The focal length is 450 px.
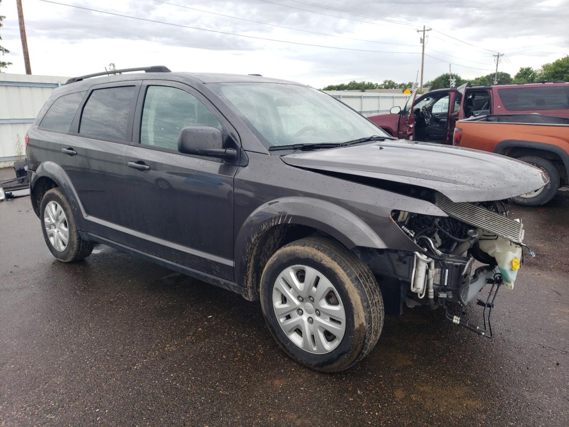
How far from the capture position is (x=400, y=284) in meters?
2.74

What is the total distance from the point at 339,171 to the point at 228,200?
2.67ft

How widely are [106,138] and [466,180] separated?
2.94 meters

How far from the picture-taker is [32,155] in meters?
4.80

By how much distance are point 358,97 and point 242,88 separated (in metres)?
23.8

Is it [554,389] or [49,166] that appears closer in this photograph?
[554,389]

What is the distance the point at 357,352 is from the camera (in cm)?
261

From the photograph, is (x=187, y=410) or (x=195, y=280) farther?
(x=195, y=280)

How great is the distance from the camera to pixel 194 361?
9.71ft

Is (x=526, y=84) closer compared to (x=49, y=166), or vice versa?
(x=49, y=166)

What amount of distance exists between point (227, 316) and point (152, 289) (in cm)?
94

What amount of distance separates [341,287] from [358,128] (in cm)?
173

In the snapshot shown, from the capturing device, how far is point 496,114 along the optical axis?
27.7 ft

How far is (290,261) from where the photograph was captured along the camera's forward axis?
2768 mm

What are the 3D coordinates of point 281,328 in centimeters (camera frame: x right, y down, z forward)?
(-2, 73, 290)

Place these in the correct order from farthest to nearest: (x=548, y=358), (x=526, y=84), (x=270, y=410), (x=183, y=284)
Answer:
(x=526, y=84) → (x=183, y=284) → (x=548, y=358) → (x=270, y=410)

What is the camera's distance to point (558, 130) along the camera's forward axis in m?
6.58

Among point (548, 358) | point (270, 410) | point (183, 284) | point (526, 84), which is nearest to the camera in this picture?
point (270, 410)

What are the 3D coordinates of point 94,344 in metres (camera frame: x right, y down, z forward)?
(-1.34, 0.92, 3.20)

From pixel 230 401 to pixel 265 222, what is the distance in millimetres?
1059

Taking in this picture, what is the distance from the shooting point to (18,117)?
40.8 feet

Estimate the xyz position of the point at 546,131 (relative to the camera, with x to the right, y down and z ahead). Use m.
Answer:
(3.86, -1.21, 6.69)

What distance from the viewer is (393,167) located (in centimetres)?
267
